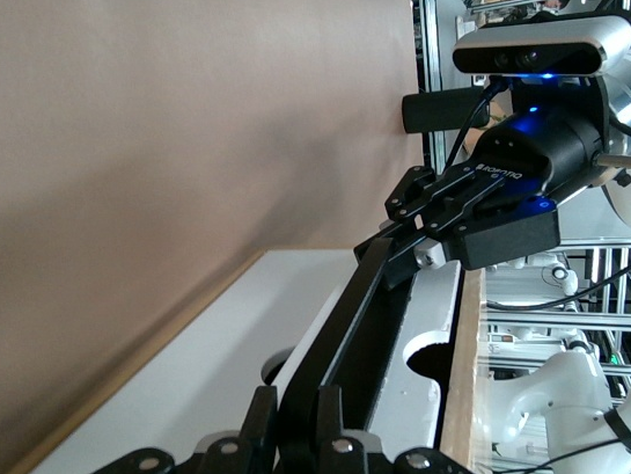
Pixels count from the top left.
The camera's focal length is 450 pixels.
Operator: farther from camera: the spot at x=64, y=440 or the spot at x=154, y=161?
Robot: The spot at x=154, y=161.
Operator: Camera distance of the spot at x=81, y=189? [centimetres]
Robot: About 26.7 cm.
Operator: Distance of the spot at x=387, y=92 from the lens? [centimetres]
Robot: About 95.9 cm.
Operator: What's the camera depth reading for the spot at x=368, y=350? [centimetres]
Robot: About 23.4 cm.
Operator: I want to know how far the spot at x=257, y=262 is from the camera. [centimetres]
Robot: About 43.5 cm.
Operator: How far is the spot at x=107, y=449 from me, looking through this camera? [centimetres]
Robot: About 23.6 cm.
